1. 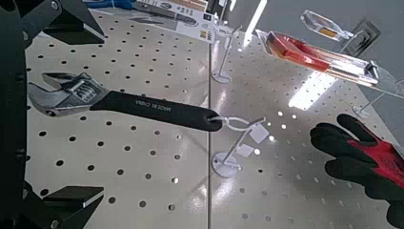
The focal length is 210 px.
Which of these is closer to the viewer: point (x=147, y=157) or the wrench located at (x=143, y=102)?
The wrench located at (x=143, y=102)

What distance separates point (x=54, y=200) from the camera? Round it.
Around 11cm

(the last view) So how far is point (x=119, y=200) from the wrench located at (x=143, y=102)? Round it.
Around 10cm

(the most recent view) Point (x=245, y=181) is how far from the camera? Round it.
Around 25cm

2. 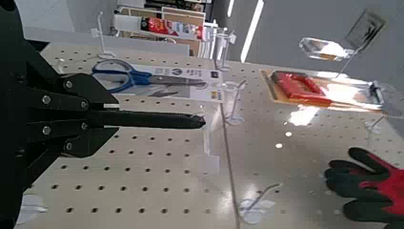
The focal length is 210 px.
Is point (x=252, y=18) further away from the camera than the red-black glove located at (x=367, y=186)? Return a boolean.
True

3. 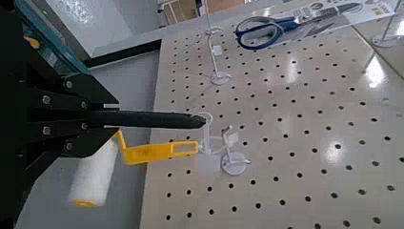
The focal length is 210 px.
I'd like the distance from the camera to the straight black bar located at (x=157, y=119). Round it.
Around 12cm

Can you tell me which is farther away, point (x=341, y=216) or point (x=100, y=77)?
Point (x=100, y=77)

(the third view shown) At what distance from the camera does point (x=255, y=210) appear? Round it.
Around 25cm

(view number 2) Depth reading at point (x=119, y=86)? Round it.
Around 29cm

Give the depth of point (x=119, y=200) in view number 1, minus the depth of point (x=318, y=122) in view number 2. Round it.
-24cm

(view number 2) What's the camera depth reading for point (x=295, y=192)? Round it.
Around 32cm

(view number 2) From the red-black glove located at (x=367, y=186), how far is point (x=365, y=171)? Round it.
Around 5cm

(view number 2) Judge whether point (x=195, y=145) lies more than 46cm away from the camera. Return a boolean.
False

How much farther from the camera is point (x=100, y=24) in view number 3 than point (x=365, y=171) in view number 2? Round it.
173cm

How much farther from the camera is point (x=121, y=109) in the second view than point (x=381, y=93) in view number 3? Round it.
8cm

